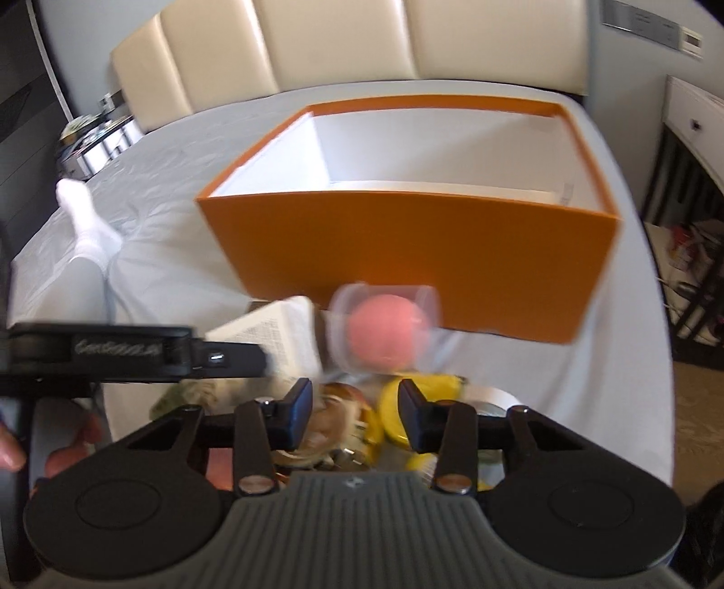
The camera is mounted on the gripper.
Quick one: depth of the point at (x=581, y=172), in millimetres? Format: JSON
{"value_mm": 204}
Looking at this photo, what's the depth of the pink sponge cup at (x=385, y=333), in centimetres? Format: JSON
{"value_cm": 20.2}
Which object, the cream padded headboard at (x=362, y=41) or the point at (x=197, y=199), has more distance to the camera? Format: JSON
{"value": "cream padded headboard at (x=362, y=41)"}
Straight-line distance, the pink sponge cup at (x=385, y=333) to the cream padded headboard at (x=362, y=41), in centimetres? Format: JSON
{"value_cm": 87.0}
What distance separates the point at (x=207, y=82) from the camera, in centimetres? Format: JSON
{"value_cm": 97.5}
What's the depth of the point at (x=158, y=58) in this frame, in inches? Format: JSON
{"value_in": 36.7}
